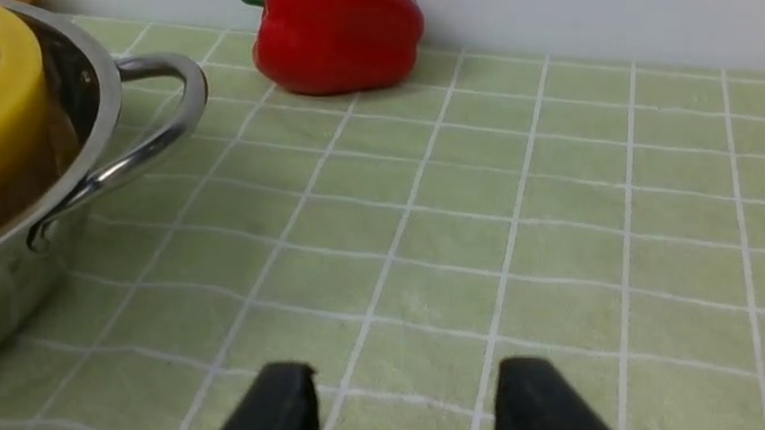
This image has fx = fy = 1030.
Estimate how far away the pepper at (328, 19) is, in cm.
55.7
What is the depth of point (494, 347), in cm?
38.8
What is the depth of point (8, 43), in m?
0.402
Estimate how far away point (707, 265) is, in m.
0.430
